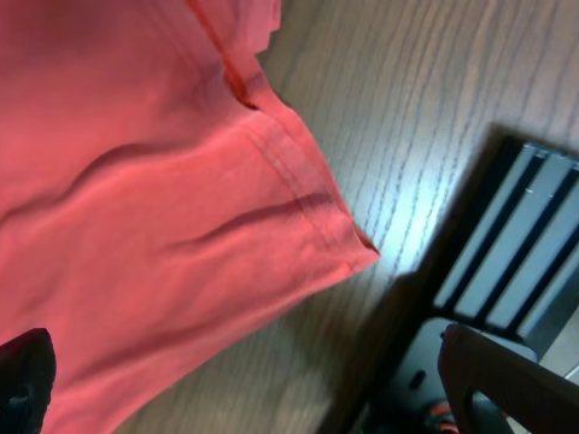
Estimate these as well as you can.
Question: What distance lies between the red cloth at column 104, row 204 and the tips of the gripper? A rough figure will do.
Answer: 0.18m.

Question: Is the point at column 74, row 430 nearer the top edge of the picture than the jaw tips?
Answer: No.

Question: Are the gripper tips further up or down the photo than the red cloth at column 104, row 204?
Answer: Down.

